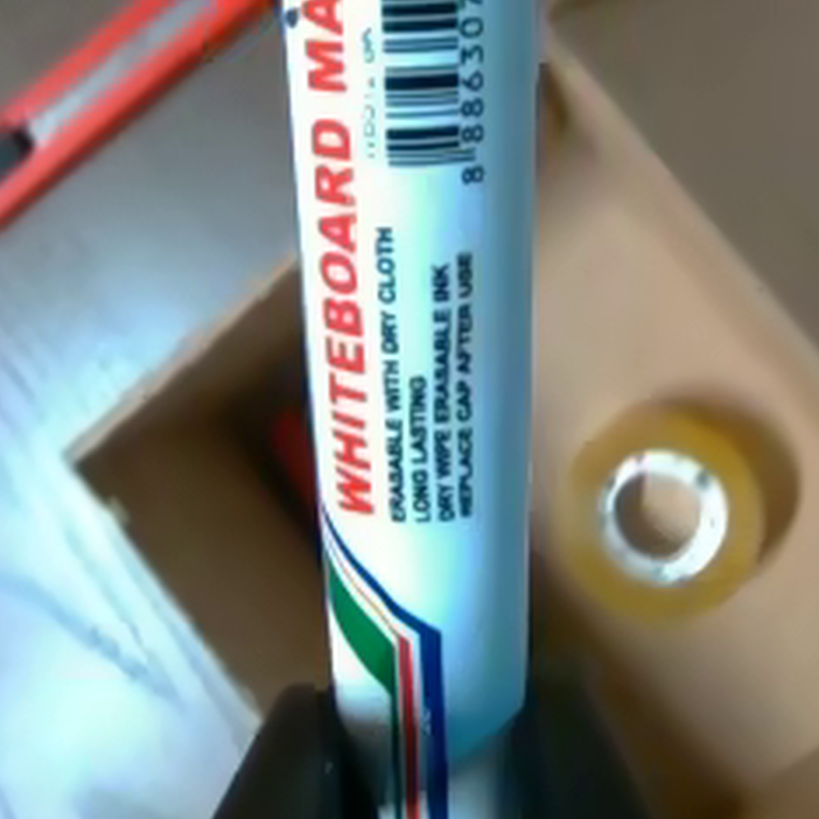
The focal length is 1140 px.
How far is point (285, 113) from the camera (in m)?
0.334
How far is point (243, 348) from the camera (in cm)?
26.7
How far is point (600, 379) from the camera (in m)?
0.321
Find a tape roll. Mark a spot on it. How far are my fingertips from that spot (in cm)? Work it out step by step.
Where the fingertips would meet: pixel (414, 769), depth ~ 9.5 cm
Tape roll: pixel (656, 512), depth ~ 31.3 cm
Ahead = object depth - fingertip depth = 31.3 - 9.5 = 21.8 cm
Right of the fingertips ~ 6.6 cm
Down from the fingertips ~ 0.9 cm
Straight-line distance = sqrt(ahead**2 + right**2 + down**2) = sqrt(21.8**2 + 6.6**2 + 0.9**2) = 22.8 cm
